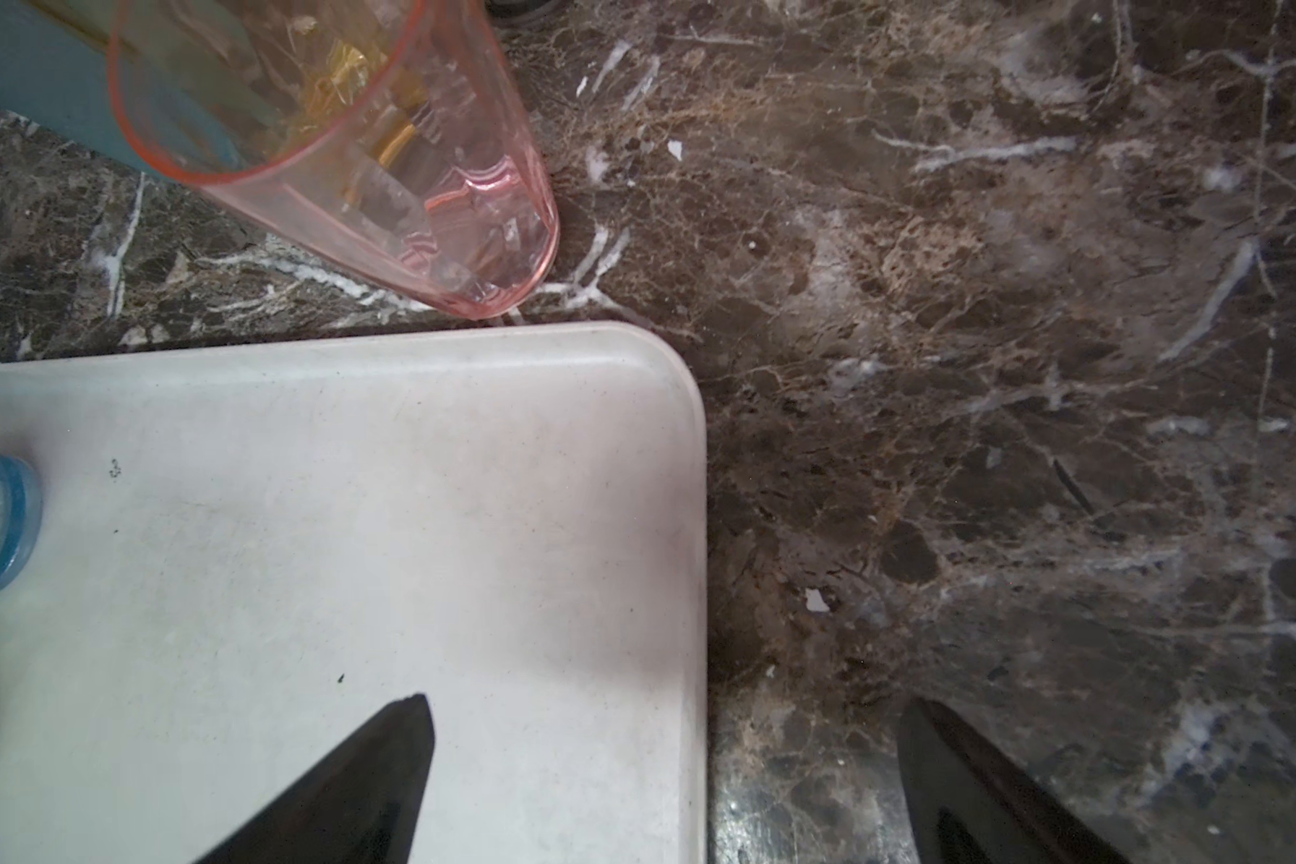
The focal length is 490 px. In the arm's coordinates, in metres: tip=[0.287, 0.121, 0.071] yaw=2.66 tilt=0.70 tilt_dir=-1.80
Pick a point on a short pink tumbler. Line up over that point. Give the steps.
Short pink tumbler: at (342, 116)
Spot straight below the gripper: (695, 673)
Gap right in the picture ~ -0.055 m
Gap up in the picture ~ 0.105 m
Picture right, in the arm's axes = (cos(yaw), sin(yaw)) = (cos(2.66), sin(2.66)) = (-0.886, 0.463)
Picture up, in the arm's axes = (-sin(yaw), cos(yaw)) = (-0.463, -0.886)
Move = gap right * picture right + gap up * picture up = -0.055 * (-0.886, 0.463) + 0.105 * (-0.463, -0.886) = (0.000, -0.118) m
Target = tip + move = (0.287, 0.121) + (0.000, -0.118) = (0.287, 0.003) m
Length of the move = sqrt(0.000**2 + (-0.118)**2) = 0.118 m
Already lined up (within 0.02 m)? 0.118 >= 0.02, so no
